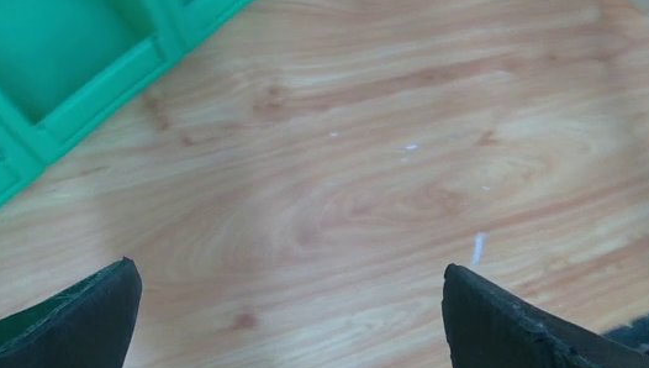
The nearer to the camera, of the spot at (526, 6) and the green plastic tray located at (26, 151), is the green plastic tray located at (26, 151).
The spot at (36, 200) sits 0.355 m from the camera.
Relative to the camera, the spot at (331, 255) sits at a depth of 0.423 m.
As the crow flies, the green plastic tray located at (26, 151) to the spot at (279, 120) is 0.182 m.
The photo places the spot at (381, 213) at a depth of 0.441 m.
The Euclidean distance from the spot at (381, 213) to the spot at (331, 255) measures 0.056 m.
